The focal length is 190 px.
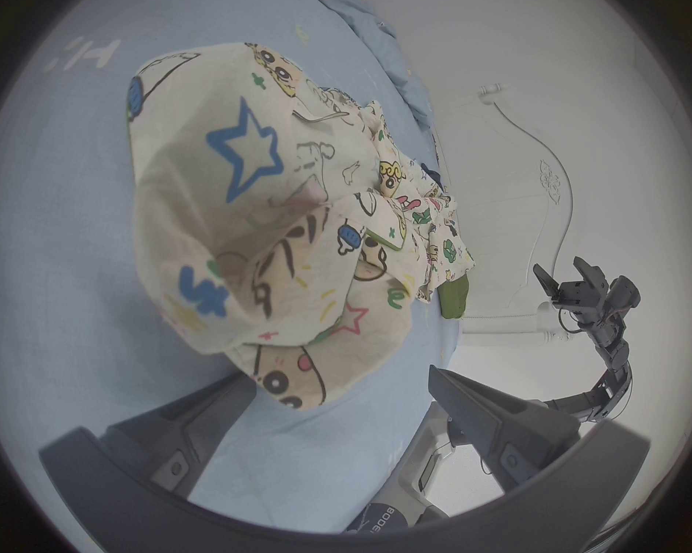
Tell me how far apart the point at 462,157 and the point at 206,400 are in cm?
122.2

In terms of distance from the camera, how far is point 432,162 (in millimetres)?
694

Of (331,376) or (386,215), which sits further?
(386,215)

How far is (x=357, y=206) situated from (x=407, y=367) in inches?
9.03

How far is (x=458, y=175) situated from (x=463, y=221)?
25.4 centimetres

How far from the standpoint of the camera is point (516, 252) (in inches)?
26.38

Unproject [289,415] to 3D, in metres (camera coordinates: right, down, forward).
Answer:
(-0.032, 0.079, 0.091)

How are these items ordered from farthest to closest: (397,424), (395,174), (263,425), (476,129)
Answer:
(476,129)
(397,424)
(395,174)
(263,425)

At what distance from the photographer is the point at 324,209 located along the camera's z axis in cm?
8.9

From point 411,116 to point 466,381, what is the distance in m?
0.78

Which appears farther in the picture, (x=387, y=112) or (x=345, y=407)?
(x=387, y=112)

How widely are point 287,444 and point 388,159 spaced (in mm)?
236

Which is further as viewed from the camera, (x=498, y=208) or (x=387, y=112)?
(x=498, y=208)

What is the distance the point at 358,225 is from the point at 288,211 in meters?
0.04

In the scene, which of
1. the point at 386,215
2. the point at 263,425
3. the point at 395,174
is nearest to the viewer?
the point at 263,425

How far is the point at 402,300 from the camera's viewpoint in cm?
12.0

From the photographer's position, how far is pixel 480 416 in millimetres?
51

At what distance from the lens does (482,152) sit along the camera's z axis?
0.75 metres

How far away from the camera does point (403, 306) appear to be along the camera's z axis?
4.68 inches

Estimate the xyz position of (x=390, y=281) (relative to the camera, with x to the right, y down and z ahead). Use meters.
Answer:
(0.029, 0.003, 0.120)

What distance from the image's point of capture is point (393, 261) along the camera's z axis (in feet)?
0.41

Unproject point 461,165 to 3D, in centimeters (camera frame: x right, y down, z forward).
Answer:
(60.8, -58.1, 81.9)

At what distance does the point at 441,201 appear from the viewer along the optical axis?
327 mm
